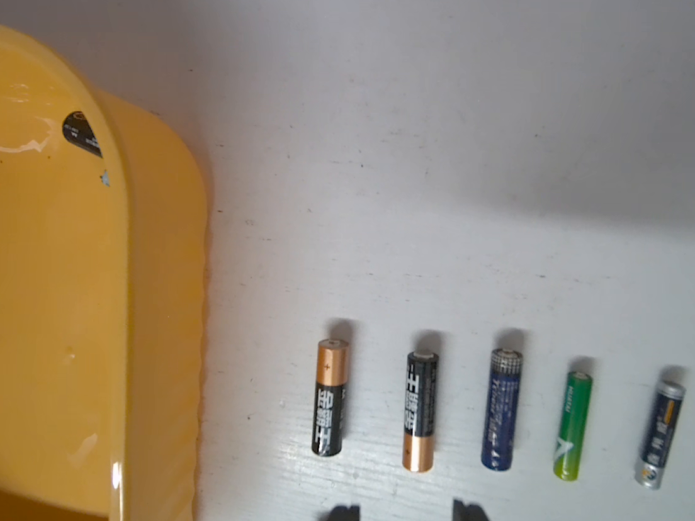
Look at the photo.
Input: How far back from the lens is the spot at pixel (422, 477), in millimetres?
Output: 189 millimetres
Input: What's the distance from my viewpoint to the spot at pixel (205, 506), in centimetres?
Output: 22.0 centimetres
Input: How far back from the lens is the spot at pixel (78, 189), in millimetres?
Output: 216 millimetres
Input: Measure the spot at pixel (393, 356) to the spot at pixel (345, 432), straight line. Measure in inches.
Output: 1.7 inches
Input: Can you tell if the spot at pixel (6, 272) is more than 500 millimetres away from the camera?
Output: no
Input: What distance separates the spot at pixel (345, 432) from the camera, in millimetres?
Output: 197 millimetres
